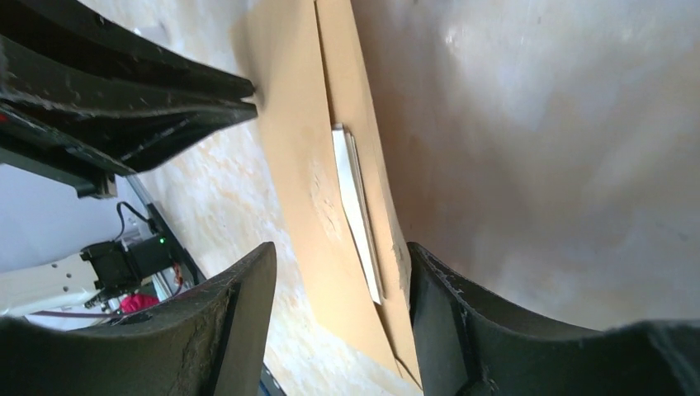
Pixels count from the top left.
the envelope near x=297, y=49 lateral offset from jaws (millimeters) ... 22 to the left
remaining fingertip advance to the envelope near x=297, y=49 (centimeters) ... 9.0
